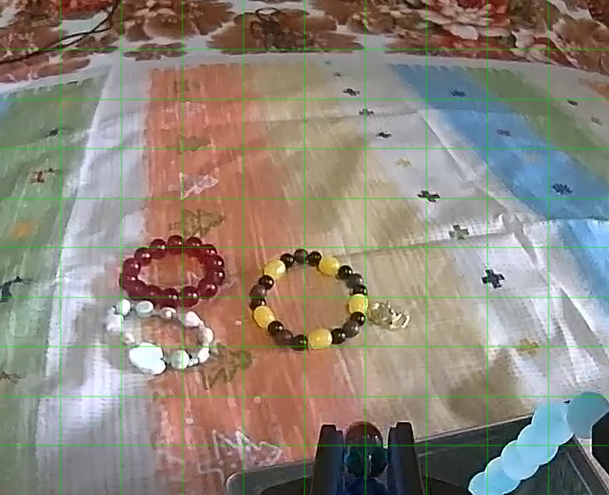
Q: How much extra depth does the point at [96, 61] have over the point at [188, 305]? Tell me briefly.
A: By about 35.7 cm.
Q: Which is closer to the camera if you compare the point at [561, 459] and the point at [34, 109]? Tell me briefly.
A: The point at [561, 459], by the look of it.
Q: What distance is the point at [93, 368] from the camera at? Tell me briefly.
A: 29.6 cm from the camera.
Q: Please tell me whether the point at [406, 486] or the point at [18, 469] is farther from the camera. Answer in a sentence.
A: My answer is the point at [18, 469].
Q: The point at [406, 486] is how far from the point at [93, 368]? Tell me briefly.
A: ~25.2 cm
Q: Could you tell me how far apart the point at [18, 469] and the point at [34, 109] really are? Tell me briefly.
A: 47.6 cm
